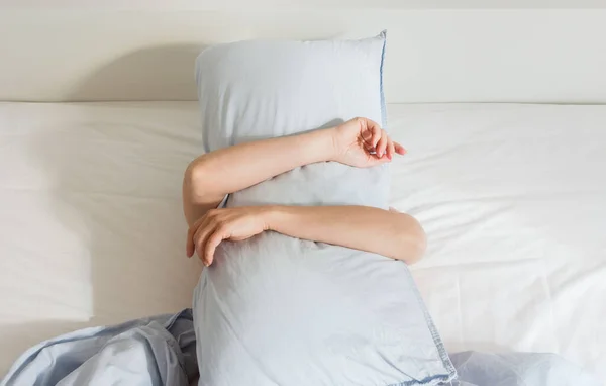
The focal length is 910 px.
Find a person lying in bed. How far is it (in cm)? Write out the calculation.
Location: (296, 219)
Edge pixels: (183, 191), (417, 221)
Size in the image = √((417 - 183)² + (221 - 191)²) = 236 px
Real size ≈ 37.0 cm
Distance from the camera = focal length · real size / size in the image = 910 · 37.0 / 236 = 142.7 cm
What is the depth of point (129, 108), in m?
1.798
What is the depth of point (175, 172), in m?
1.669
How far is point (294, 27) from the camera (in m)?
1.733
